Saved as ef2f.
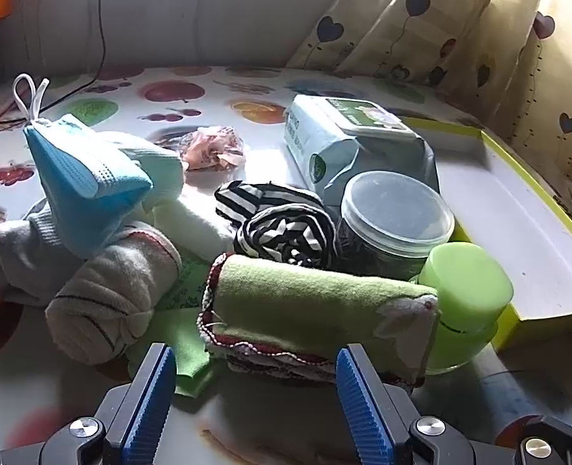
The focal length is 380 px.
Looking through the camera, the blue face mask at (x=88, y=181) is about 15.3 cm away.
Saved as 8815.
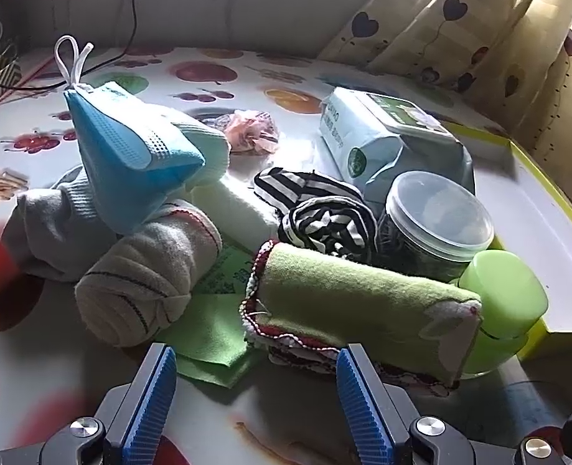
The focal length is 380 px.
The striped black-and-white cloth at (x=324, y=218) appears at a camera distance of 22.4 cm.
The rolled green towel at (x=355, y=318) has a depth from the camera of 16.8 cm.
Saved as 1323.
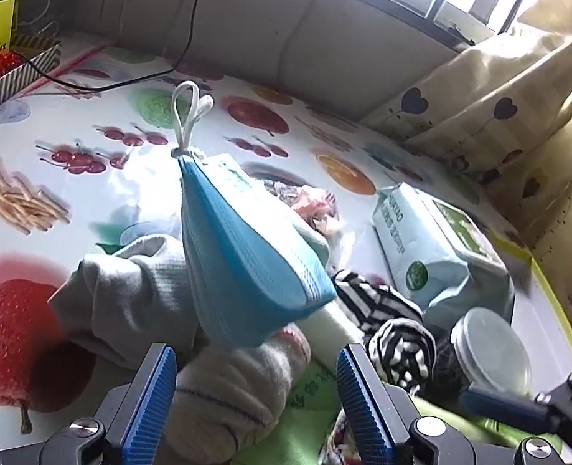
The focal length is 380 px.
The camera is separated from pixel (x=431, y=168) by 61.5 cm.
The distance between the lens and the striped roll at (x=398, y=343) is 21.8 cm.
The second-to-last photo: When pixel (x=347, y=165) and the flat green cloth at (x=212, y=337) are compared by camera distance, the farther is pixel (x=347, y=165).
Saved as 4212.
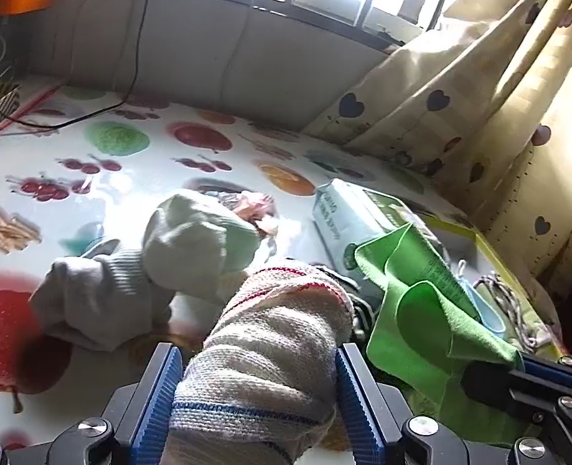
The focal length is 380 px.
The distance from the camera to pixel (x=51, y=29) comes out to 53.0 cm.
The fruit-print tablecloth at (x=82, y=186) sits 33.2 cm from the camera.
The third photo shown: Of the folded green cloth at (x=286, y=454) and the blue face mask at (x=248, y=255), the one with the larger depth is the folded green cloth.
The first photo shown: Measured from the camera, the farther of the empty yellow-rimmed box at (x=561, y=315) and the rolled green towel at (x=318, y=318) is the empty yellow-rimmed box.
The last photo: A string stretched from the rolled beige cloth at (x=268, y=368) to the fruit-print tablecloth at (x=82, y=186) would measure 31.1 cm.
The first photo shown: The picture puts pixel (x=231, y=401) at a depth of 17.7 cm.
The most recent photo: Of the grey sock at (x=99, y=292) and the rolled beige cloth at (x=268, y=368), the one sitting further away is the grey sock.
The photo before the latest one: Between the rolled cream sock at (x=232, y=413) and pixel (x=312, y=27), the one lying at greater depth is pixel (x=312, y=27).
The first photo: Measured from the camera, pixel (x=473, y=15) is 55.9 cm away.
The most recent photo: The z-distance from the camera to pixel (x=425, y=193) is 65.9 cm.
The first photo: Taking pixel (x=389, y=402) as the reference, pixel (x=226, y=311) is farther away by 9.1 cm.
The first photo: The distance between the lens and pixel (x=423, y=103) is 57.6 cm.
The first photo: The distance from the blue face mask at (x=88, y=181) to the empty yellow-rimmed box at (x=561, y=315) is 28.3 cm.
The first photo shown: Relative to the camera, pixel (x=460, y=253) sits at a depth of 19.3 cm.
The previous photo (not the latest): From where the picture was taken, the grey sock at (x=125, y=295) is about 16.1 cm away.
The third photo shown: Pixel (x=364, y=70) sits 62.6 cm from the camera.
